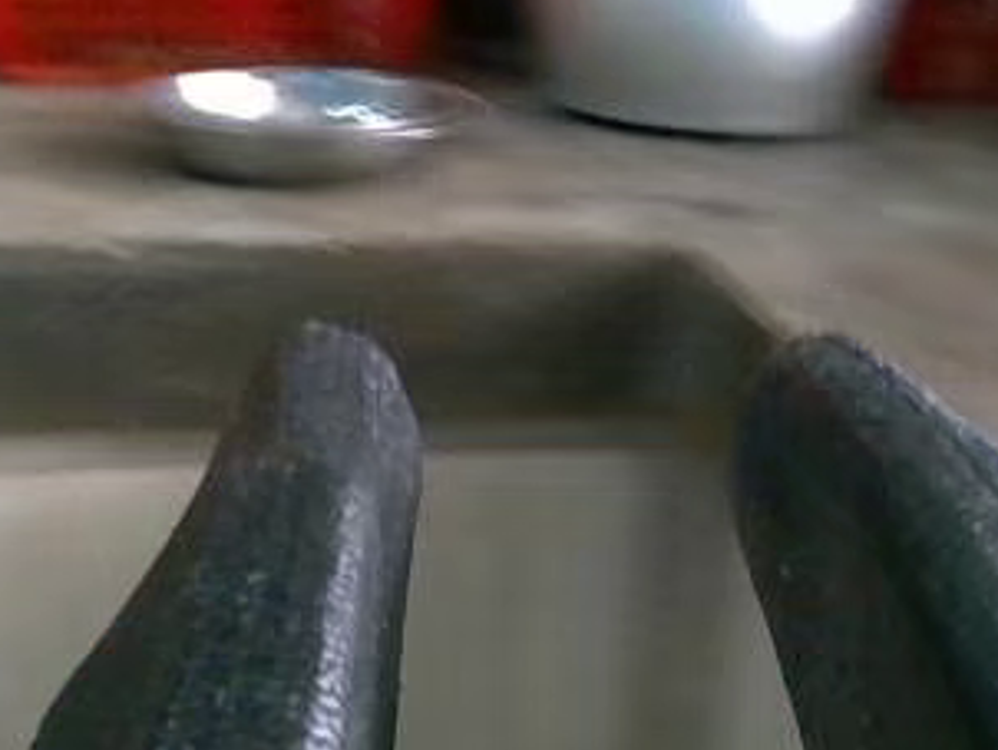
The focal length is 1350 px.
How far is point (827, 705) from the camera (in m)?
0.082
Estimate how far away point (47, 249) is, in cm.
50.3
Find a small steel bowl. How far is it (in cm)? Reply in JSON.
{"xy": [256, 127], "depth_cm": 57.4}
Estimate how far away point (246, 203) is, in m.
0.566
